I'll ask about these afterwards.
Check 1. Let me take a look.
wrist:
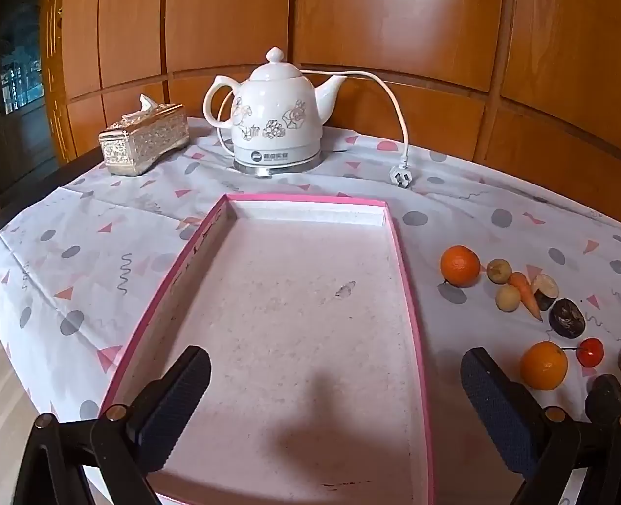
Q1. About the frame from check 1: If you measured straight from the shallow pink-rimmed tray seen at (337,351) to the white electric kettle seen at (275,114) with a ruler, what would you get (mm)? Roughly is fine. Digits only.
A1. 331

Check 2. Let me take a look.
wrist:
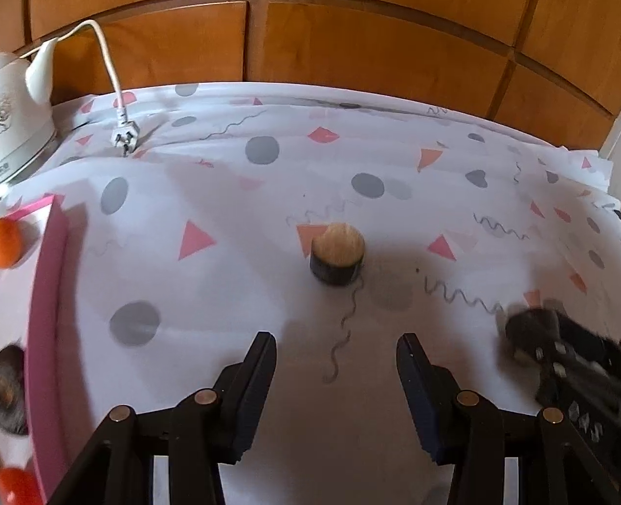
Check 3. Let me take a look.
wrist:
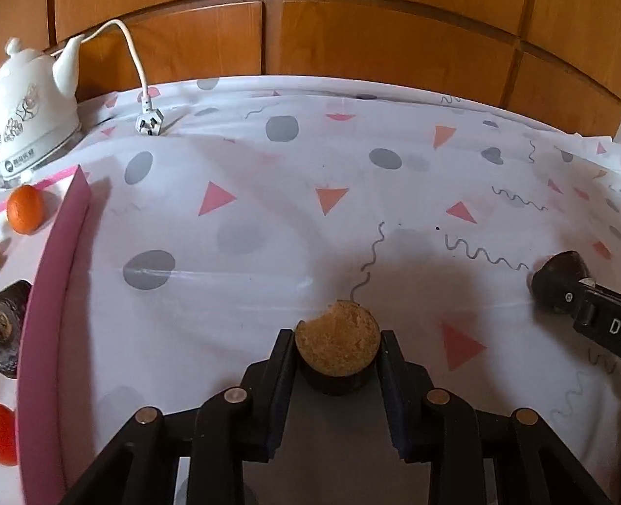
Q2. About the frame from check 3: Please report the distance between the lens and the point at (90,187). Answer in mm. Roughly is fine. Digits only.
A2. 205

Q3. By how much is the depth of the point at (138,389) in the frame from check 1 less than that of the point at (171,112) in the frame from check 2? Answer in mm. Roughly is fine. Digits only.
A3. 156

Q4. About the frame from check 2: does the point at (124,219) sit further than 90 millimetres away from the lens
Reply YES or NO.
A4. YES.

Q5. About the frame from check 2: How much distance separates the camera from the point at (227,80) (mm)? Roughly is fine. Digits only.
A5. 347

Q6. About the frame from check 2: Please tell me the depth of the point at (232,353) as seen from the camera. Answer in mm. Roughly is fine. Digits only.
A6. 143

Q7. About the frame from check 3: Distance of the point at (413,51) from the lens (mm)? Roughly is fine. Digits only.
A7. 340

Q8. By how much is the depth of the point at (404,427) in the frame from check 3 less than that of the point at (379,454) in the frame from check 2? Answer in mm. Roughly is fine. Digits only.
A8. 51

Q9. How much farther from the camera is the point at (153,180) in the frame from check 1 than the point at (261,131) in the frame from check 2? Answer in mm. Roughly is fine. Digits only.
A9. 160

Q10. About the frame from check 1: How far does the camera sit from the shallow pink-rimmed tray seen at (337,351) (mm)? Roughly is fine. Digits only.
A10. 201

